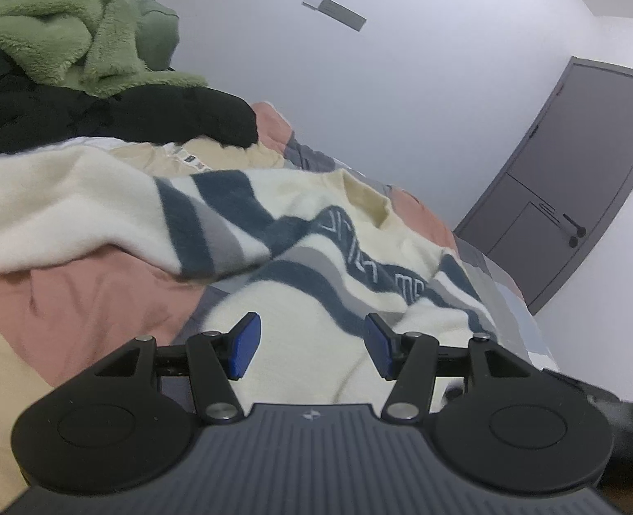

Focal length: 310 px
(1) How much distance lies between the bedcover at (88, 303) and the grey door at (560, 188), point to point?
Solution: 2040 millimetres
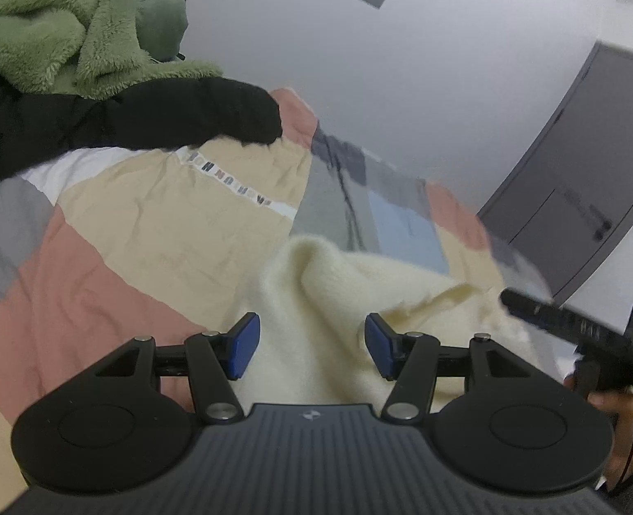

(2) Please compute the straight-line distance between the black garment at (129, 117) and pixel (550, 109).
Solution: 2189 millimetres
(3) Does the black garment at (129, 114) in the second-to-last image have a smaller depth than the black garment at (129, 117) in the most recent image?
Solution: No
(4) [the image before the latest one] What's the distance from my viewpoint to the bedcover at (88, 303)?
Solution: 185 millimetres
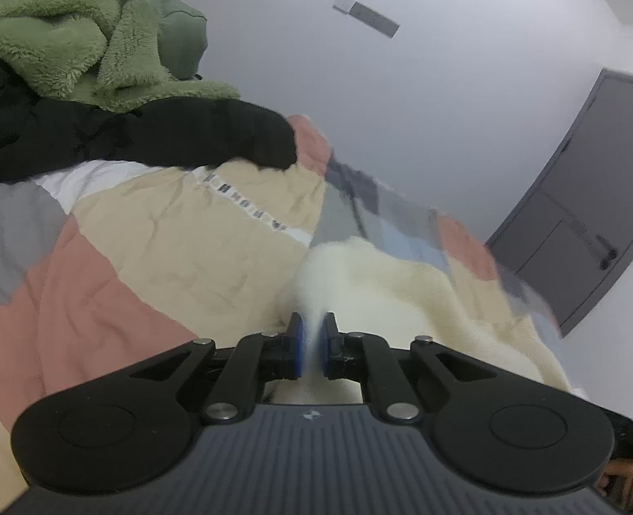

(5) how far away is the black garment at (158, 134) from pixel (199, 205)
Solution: 129 millimetres
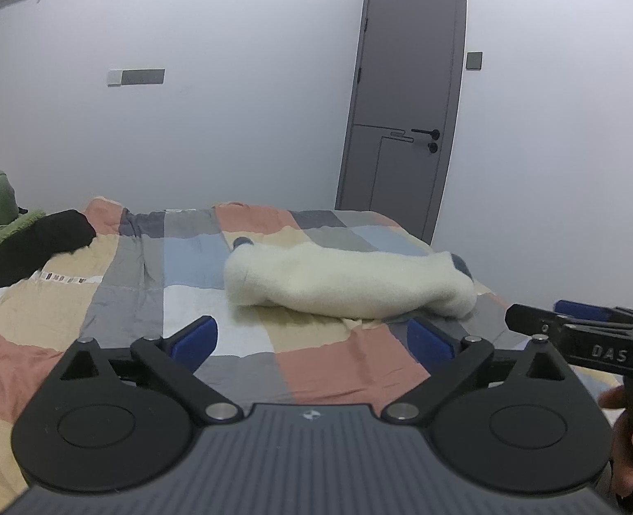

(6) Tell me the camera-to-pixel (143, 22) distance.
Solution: 1147 millimetres
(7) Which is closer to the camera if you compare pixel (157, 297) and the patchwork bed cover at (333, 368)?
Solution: The patchwork bed cover at (333, 368)
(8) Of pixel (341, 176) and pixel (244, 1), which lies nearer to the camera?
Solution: Pixel (244, 1)
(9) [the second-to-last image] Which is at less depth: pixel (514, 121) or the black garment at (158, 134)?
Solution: The black garment at (158, 134)
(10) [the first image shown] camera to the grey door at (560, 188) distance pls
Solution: 1356 millimetres
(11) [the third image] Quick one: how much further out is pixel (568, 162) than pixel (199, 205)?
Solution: 1045 millimetres
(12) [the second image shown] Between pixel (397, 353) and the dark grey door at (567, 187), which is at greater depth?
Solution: The dark grey door at (567, 187)
